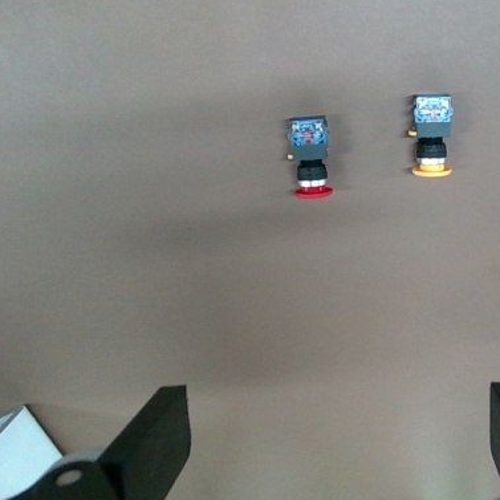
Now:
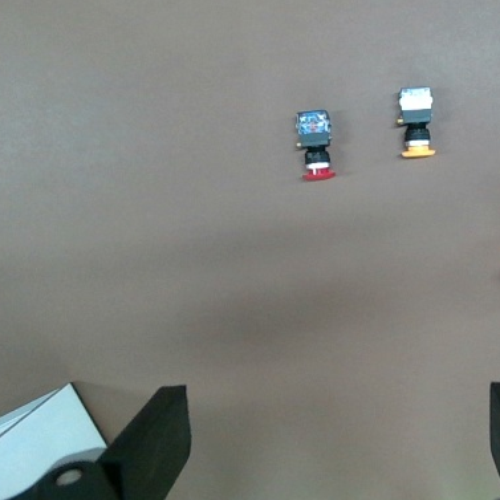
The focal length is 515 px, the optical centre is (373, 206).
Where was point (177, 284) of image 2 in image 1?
[145, 304]
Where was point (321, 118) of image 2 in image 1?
[318, 127]
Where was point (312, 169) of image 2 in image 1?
[305, 186]
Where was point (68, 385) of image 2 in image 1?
[23, 407]
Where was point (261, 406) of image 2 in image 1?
[244, 427]
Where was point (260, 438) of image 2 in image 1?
[243, 457]
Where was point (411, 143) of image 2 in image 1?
[424, 161]
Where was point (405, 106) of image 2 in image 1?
[419, 118]
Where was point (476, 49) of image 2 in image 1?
out of view
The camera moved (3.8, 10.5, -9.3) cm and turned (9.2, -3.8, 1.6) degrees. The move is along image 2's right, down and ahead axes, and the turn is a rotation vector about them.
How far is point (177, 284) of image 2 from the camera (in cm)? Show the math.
Same point in image 1: (145, 304)
Lens distortion: small
With the camera's turn undone = (145, 304) rotated by (-9.2, 3.8, -1.6) degrees = (180, 395)
Shift in y = 395 - 284 = 111 px
Pixels from centre = 395 - 206 = 189 px
Depth = (focal length × move down - pixels from centre × move ahead) / shift = (515 × 10.5 - 189 × (-9.3)) / 111 = (5407.5 - (-1757.7)) / 111 = 7165.2 / 111 = 64.6 cm
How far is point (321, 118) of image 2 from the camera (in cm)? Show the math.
Same point in image 1: (318, 127)
Lens distortion: small
With the camera's turn undone = (318, 127) rotated by (-9.2, 3.8, -1.6) degrees = (352, 212)
Shift in y = 212 - 118 = 94 px
Pixels from centre = 212 - 206 = 6 px
Depth = (focal length × move down - pixels from centre × move ahead) / shift = (515 × 10.5 - 6 × (-9.3)) / 94 = (5407.5 - (-55.8)) / 94 = 5463.3 / 94 = 58.1 cm
